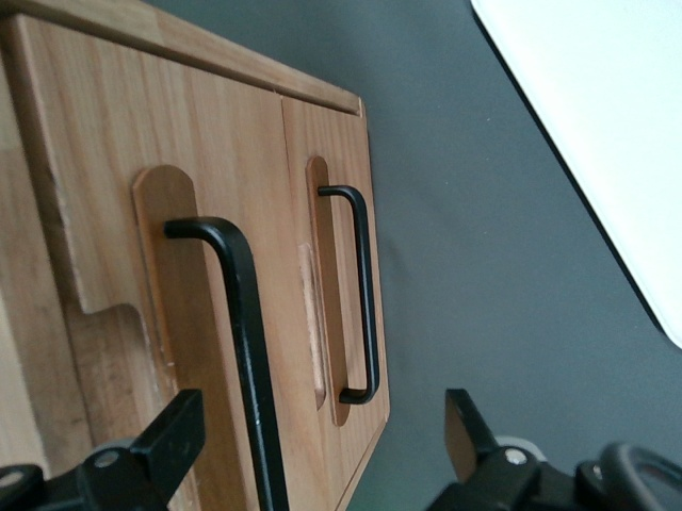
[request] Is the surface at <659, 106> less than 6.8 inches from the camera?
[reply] no
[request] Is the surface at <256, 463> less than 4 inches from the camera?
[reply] no
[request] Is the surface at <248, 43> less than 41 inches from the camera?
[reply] yes
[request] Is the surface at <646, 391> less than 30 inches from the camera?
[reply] yes
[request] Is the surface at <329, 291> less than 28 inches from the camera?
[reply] yes
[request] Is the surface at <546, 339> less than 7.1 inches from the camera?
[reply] no
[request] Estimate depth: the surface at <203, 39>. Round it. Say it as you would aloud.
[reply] seven inches
